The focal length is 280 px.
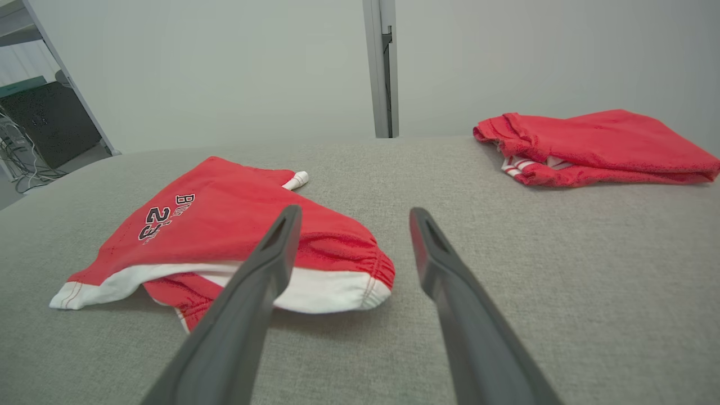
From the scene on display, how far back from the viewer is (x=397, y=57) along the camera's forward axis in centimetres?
62.8

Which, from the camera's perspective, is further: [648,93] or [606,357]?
[648,93]

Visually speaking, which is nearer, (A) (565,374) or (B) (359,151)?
(A) (565,374)

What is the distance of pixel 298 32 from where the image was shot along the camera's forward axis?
63.7cm

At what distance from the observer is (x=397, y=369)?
15.6 centimetres

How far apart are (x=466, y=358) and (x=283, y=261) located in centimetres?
5.4

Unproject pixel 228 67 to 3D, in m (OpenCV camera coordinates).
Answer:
(-0.342, -0.344, 0.723)

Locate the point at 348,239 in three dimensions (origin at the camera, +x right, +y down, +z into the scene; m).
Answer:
(-0.006, 0.025, 0.170)

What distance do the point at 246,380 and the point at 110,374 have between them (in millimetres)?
196

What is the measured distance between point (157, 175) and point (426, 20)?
58.7cm

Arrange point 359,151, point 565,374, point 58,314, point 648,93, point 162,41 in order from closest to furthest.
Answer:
point 565,374 → point 58,314 → point 359,151 → point 648,93 → point 162,41

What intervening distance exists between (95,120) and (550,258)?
1316mm

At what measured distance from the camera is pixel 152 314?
20.5 cm

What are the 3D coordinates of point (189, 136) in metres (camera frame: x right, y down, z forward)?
(-0.540, -0.198, 0.877)

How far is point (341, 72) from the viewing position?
671mm

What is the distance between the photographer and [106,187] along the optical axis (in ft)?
1.343

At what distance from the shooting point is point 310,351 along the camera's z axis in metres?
0.170

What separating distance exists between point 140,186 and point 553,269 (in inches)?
19.46

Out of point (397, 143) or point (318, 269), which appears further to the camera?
point (397, 143)

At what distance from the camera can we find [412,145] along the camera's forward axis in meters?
0.405

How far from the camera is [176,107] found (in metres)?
0.828

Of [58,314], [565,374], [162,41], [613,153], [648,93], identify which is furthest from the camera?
[162,41]

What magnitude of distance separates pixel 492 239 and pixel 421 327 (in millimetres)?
97
